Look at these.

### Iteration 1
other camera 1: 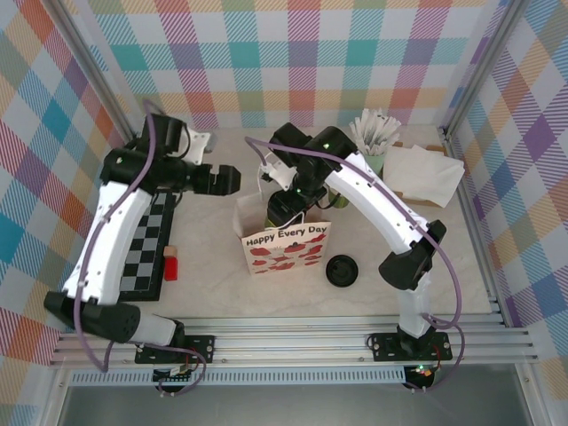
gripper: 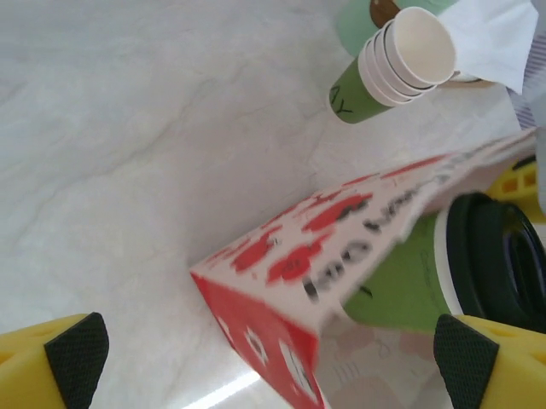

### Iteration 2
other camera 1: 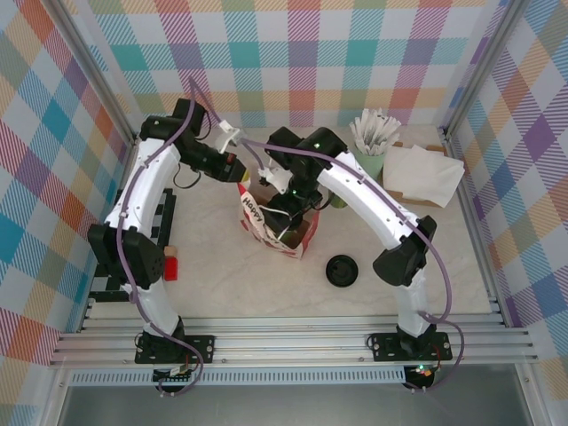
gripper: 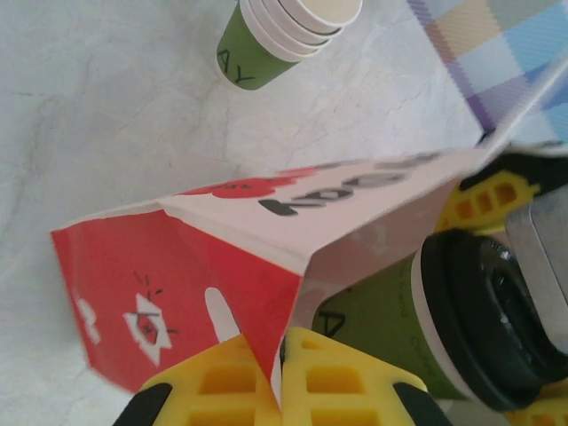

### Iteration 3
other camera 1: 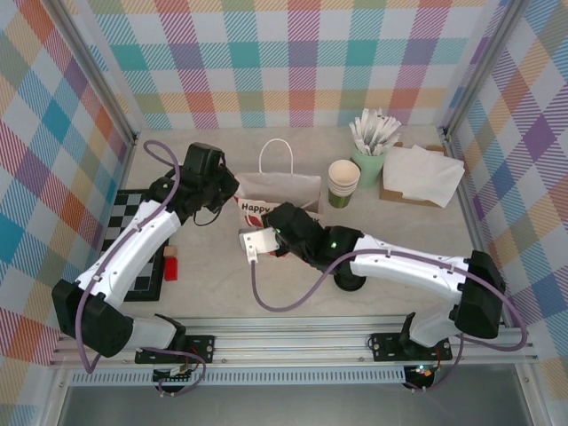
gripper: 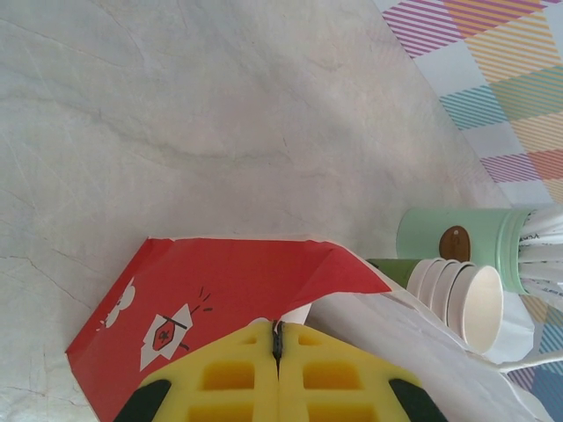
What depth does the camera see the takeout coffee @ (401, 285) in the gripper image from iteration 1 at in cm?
19.1 centimetres.
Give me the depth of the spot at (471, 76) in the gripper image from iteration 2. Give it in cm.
70.7 centimetres.
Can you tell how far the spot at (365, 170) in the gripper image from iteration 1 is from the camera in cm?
49.5 centimetres.
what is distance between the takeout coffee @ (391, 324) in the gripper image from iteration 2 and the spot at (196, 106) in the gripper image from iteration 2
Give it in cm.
30.1 centimetres.
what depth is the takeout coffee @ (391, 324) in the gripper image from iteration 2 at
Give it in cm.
17.0 centimetres.
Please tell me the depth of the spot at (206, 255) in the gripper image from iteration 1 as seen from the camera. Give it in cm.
39.3 centimetres.
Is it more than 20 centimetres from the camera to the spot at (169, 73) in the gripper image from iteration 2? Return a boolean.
True
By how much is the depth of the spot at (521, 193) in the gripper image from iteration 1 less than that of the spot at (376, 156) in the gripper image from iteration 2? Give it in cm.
32.1 centimetres.
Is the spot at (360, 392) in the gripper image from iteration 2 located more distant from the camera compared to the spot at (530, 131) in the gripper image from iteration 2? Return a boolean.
False
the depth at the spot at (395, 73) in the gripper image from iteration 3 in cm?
49.9 centimetres.
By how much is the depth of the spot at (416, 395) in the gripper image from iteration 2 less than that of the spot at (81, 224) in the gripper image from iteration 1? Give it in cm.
29.1 centimetres.
